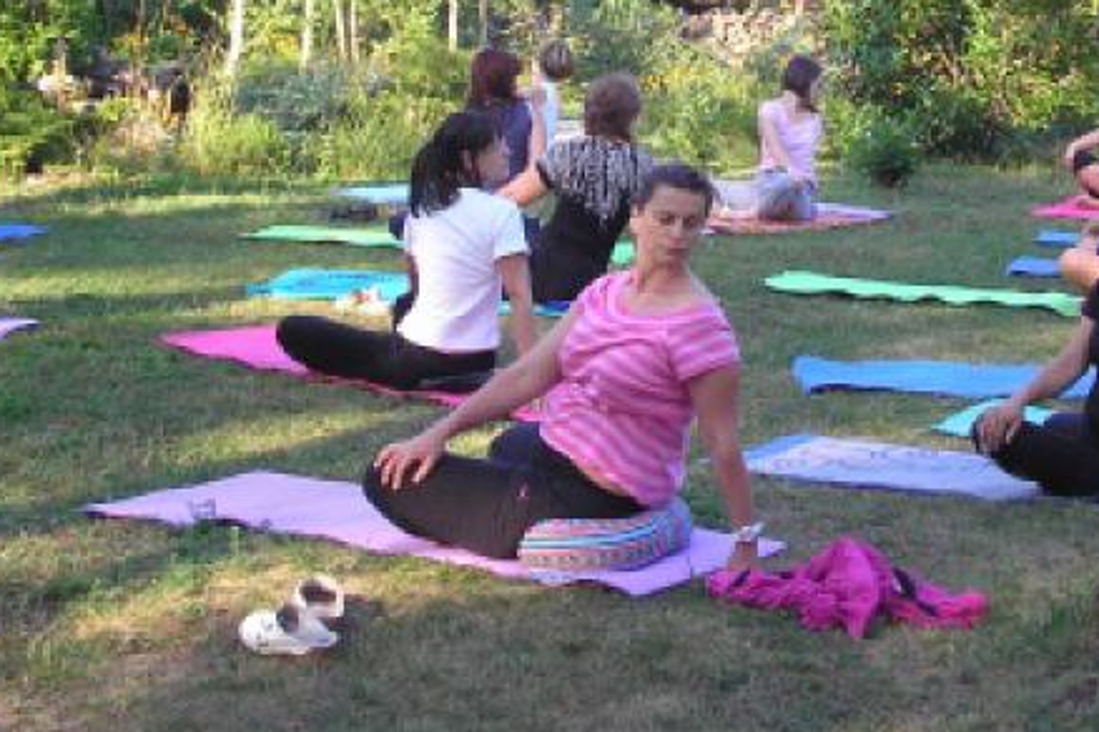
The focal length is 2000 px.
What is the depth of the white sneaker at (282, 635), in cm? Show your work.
Edges: (237, 631), (340, 638)
Actual size across the line of sight ≈ 23.3 cm
Apparent size = √((340 - 237)² + (638 - 631)²) = 103 px
Distance from the camera = focal length × actual size / apparent size = 2000 × 23.3 / 103 = 452.4 cm
